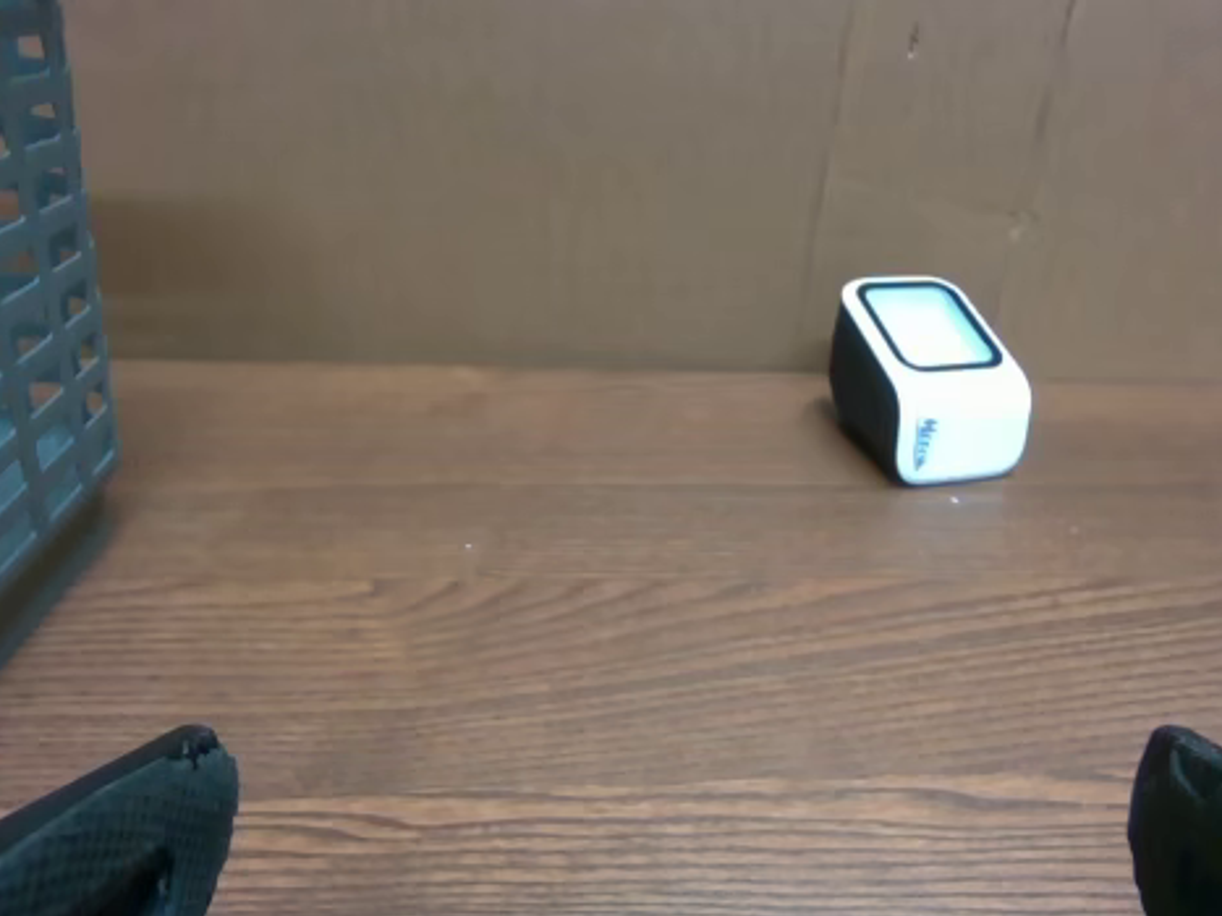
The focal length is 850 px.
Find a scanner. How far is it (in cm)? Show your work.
Pixel: (935, 380)
Edge pixels: (830, 380), (1027, 380)
Size in the image = 1027 - 830 = 197 px
Real size ≈ 12.0 cm
Distance = focal length · real size / size in the image = 850 · 12.0 / 197 = 51.8 cm
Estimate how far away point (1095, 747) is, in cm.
32.9
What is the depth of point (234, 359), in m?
0.62
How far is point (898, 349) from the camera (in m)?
0.50
